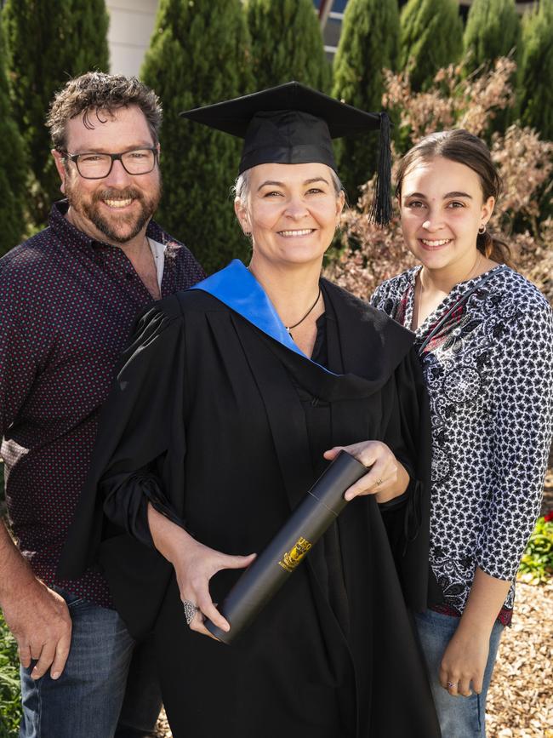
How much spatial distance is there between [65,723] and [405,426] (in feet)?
4.38

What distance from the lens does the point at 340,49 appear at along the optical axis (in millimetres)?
8180

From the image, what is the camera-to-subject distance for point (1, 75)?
19.5 ft

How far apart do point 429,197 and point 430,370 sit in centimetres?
60

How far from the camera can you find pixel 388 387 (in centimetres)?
206

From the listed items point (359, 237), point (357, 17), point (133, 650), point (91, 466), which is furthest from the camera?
point (357, 17)

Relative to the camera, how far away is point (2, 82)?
19.6 feet

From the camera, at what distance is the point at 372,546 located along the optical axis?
2.00m

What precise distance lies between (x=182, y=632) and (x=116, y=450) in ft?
1.75

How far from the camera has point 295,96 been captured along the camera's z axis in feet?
6.65

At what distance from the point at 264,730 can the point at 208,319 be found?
1.10 m

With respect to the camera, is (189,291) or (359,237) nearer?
(189,291)

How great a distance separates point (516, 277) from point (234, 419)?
3.28 ft

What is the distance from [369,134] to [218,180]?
2.06m

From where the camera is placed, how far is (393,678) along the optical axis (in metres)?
2.00

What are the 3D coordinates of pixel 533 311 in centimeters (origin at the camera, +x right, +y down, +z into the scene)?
(73, -16, 206)

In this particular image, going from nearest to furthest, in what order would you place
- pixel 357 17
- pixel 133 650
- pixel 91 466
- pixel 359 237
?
pixel 91 466 < pixel 133 650 < pixel 359 237 < pixel 357 17

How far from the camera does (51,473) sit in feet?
7.06

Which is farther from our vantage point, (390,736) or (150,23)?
(150,23)

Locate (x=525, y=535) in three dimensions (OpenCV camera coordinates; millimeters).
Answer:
(704, 472, 2057)

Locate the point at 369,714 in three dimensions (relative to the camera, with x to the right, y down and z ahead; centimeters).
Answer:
(26, 95, 201)

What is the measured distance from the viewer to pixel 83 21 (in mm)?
6383
